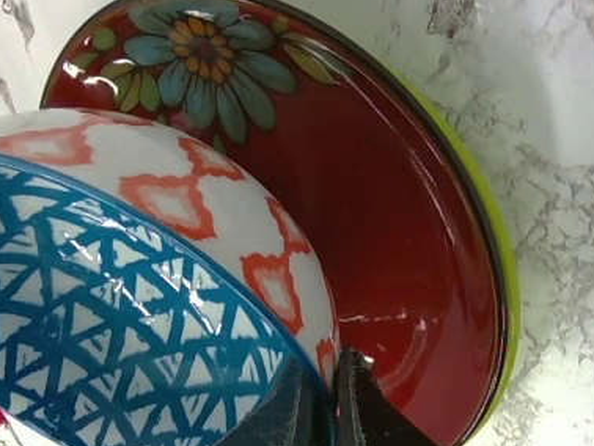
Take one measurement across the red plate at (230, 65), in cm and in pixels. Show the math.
Actual size ≈ 12.6 cm
Edges: (114, 3), (505, 336)
Apparent size = √((505 - 114)² + (336 - 3)²) = 514 px
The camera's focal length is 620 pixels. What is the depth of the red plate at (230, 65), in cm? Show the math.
Distance = focal length × actual size / apparent size = 620 × 12.6 / 514 = 15.2 cm
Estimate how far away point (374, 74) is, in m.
0.128
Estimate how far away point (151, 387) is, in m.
0.183
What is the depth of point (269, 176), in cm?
17.0
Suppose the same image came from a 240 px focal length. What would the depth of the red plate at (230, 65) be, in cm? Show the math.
Distance = focal length × actual size / apparent size = 240 × 12.6 / 514 = 5.9 cm
